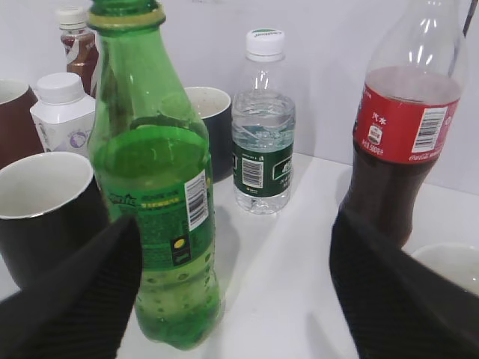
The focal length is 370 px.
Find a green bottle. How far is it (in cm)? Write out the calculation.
Position in the image: (150, 157)
Edge pixels: (97, 179), (210, 166)
Apparent span = sqrt((210 - 97)^2 + (179 - 166)^2) = 114 px
True span ≈ 5.4 cm
Distance = focal length * true span / apparent span = 370 * 5.4 / 114 = 17.5 cm
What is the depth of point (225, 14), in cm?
38.9
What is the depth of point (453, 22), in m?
0.21
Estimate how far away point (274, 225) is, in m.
0.34
